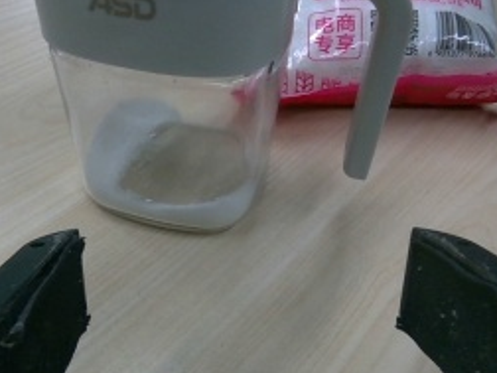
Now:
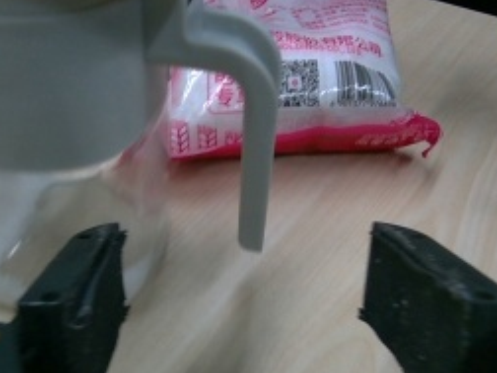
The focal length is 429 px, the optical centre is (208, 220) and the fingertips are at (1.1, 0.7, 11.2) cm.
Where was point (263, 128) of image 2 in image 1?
[393, 53]
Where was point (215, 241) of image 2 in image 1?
[312, 176]
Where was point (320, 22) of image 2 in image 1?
out of view
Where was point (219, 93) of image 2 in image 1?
[320, 40]
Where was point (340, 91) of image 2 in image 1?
[439, 41]
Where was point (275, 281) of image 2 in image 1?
[368, 214]
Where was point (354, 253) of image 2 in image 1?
[442, 197]
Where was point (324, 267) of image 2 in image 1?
[415, 206]
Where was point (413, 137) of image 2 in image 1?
out of view
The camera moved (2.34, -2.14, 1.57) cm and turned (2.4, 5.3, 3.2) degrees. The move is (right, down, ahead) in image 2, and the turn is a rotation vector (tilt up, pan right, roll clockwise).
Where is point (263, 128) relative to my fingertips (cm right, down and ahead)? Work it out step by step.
Same point in image 1: (393, 53)
Lens distortion: small
Corrected for the turn = (393, 53) rotated by (-2.4, -5.3, -3.2) degrees = (337, 70)
Shift in x = 337 − 263 = 74 px
Pixels from centre = 337 − 208 = 129 px
Depth = (focal length × move right − pixels from centre × move ahead) ÷ shift = (429 × 2.34 − 129 × 1.57) ÷ 74 = (1003.86 − 202.53) ÷ 74 = 801.33 ÷ 74 = 10.8 cm
Right of the camera = (x − centre x) × depth ÷ focal length = (263 − 208) × 10.8 ÷ 429 = 1.4 cm
Down from the camera = (y − centre y) × depth ÷ focal length = (128 − 220) × 10.8 ÷ 429 = -2.3 cm
Offset = (right, down, depth) − fingertips = (1.4, -2.3, 10.8) − (1.1, 0.7, 11.2) = (0.3, -3.0, -0.4) cm
Between the fingers? no
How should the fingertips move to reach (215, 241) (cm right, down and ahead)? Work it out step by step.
Same point in image 1: (312, 176)
Lens distortion: small
Corrected for the turn = (312, 176) rotated by (-2.4, -5.3, -3.2) degrees = (268, 190)
Shift in x = 268 − 215 = 53 px
Pixels from centre = 268 − 208 = 60 px
Depth = (focal length × move right − pixels from centre × move ahead) ÷ shift = (429 × 2.34 − 60 × 1.57) ÷ 53 = (1003.86 − 94.2) ÷ 53 = 909.66 ÷ 53 = 17.2 cm
Right of the camera = (x − centre x) × depth ÷ focal length = (215 − 208) × 17.2 ÷ 429 = 0.3 cm
Down from the camera = (y − centre y) × depth ÷ focal length = (241 − 220) × 17.2 ÷ 429 = 0.8 cm
Offset = (right, down, depth) − fingertips = (0.3, 0.8, 17.2) − (1.1, 0.7, 11.2) = (-0.8, 0.1, 6.0) cm
Between the fingers? no
